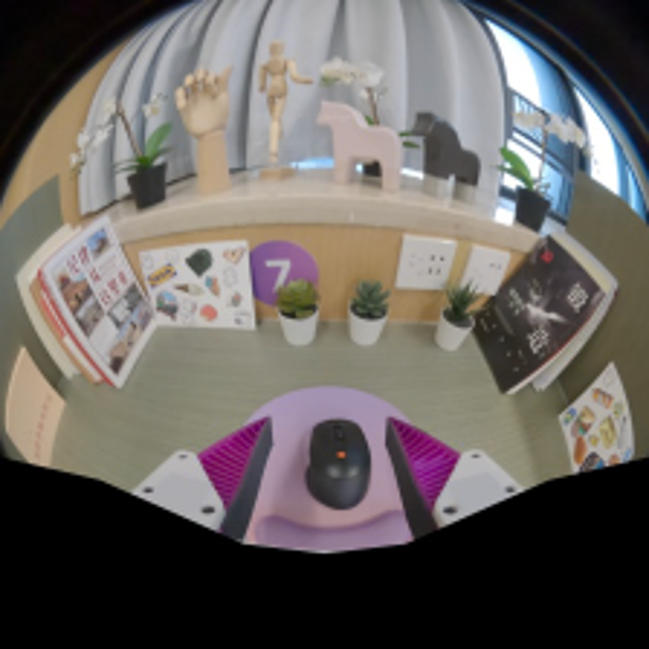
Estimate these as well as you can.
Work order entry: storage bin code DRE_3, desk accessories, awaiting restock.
**So how far away from us is the purple round sign at pixel 282,273 in this picture in cm?**
38.0 centimeters from the camera.

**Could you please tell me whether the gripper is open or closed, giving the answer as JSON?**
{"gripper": "open"}

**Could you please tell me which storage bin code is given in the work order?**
The storage bin code is DRE_3.

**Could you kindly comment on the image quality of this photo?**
Slightly blurry, with strong fisheye distortion

**Camera distance of the shelf at pixel 291,198 in cm?**
About 30.4 centimeters.

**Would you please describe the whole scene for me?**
A wide-angle view shows a desk with a mouse on a mat between the gripper's jaws, with small potted succulents, books and sticker sheets arranged around it. On a ledge behind are a wooden hand, a jointed wooden figure, two horse figurines and potted orchids. Pale curtains and a window are in the background.

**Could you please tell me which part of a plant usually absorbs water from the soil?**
The roots

**nearer the camera? the small black computer mouse at pixel 343,459 or the point at 456,279**
the small black computer mouse at pixel 343,459

